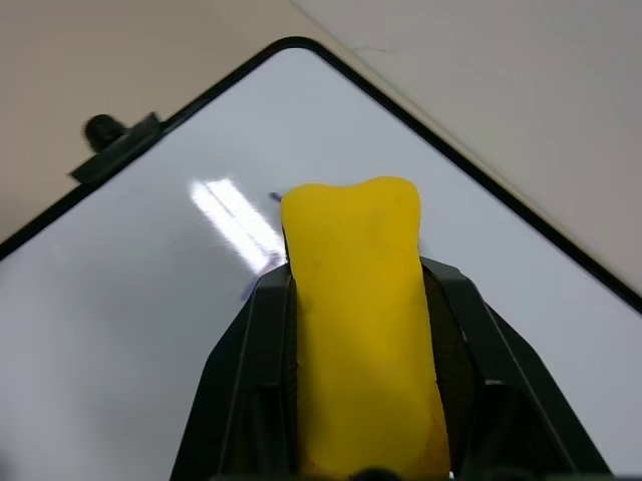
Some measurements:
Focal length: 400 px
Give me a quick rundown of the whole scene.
A black gripper has a yellow block between its fingers, in front of a white board with a black border. There's a bright light reflection on the board and a few purple marks partly hidden behind the block. A plain beige and off-white background shows past the board's edges.
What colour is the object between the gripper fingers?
It's yellow.
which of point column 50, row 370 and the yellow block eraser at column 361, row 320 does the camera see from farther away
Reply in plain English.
Out of point column 50, row 370 and the yellow block eraser at column 361, row 320, the one further from the camera is point column 50, row 370.
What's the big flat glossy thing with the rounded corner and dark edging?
It looks like a whiteboard.
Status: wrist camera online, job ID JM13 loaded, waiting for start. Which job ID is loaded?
JM13
